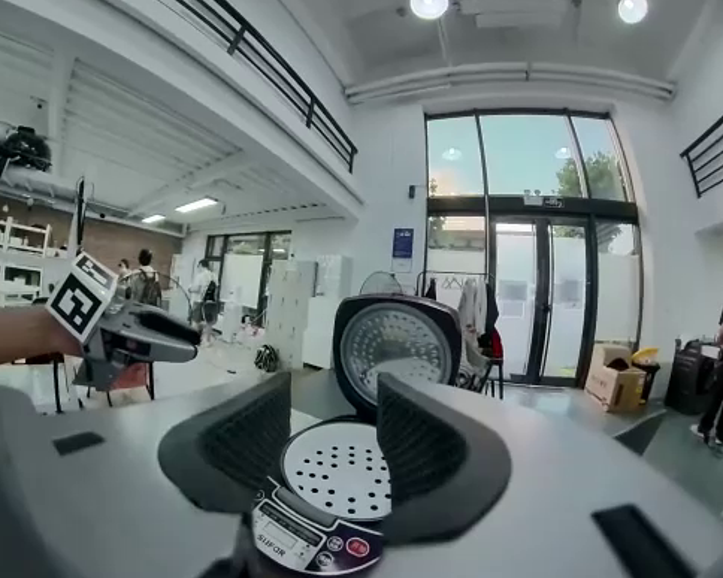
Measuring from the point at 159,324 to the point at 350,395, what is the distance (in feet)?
1.291

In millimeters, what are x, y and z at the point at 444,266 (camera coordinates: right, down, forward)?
(1245, -322, 3312)

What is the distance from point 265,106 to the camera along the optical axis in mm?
1421

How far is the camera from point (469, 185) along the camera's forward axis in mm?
3176

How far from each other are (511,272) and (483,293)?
2.673 feet

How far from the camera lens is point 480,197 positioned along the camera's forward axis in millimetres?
3099

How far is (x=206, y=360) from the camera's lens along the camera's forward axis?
316.8 centimetres

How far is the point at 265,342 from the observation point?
3.734 metres

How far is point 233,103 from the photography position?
122.9 centimetres

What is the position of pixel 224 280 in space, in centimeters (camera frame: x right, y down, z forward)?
(-326.1, -17.0, 482.1)

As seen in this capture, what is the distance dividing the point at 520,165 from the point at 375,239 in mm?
2647

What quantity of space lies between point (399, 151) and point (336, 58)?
1.954 m

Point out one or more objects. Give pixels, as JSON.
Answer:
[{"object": "control panel", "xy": [305, 541]}]

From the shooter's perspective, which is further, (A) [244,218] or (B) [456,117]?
(A) [244,218]

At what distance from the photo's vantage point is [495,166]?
10.019ft

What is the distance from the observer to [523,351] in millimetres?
2897

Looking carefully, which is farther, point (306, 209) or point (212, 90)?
point (306, 209)

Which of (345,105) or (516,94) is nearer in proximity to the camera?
(516,94)
